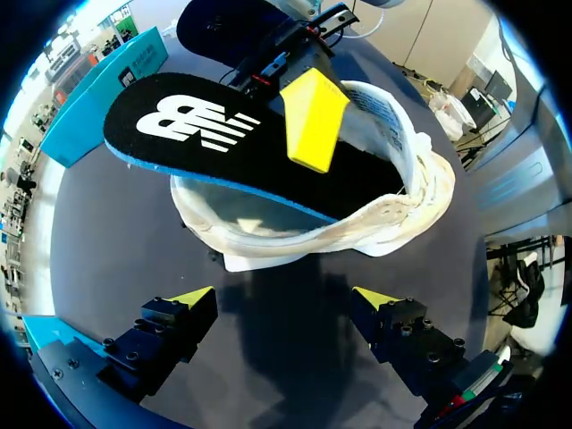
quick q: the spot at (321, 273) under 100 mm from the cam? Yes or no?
no

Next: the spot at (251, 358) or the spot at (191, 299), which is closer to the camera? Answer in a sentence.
Between the spot at (251, 358) and the spot at (191, 299), the one closer to the camera is the spot at (191, 299).

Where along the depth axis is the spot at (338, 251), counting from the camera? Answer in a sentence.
The spot at (338, 251) is at a depth of 191 mm.

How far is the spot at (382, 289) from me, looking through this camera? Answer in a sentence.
The distance from the camera to the spot at (382, 289) is 179 mm.

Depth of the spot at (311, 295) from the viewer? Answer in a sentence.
Along the camera's viewing axis, the spot at (311, 295) is 179 mm out.

